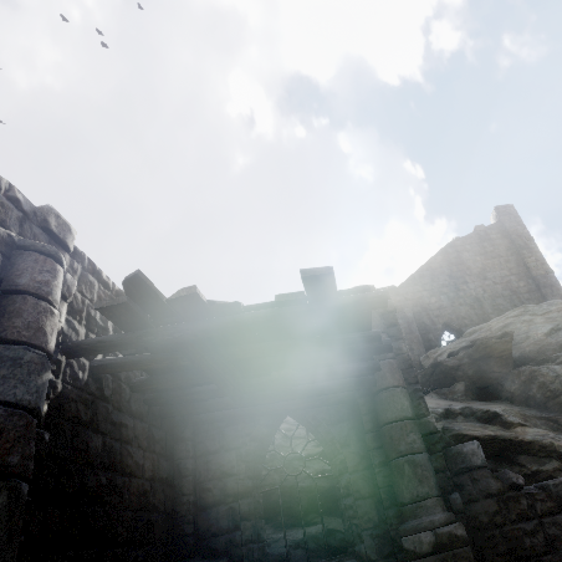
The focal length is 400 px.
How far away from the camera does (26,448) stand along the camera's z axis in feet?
12.9

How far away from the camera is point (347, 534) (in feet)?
22.8

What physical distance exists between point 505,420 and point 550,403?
3053 millimetres

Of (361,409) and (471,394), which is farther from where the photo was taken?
(471,394)

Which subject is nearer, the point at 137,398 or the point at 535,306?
the point at 137,398

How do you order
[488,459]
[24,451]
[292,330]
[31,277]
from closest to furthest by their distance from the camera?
[24,451] < [31,277] < [292,330] < [488,459]

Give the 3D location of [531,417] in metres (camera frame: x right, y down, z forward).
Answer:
(7.58, 4.13, 11.08)

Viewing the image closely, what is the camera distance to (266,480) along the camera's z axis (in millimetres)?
9541

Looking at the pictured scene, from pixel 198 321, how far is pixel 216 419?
12.8 feet

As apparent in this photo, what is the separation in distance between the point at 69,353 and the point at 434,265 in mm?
23139

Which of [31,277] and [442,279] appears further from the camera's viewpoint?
[442,279]

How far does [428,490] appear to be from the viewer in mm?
6328

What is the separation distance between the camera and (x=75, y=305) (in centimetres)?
625

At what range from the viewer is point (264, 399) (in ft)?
24.5

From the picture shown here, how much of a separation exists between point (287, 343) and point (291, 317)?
2.91 feet

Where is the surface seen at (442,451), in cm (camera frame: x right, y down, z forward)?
(295, 314, 687)

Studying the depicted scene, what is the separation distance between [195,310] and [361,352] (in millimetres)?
2568

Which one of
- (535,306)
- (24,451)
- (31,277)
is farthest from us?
(535,306)

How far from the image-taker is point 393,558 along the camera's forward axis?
20.9 ft

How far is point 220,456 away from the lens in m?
7.95

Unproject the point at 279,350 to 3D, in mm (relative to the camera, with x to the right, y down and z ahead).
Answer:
(-8, 999, 5695)

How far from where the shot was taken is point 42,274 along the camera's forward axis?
192 inches

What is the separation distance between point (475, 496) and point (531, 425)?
557 centimetres
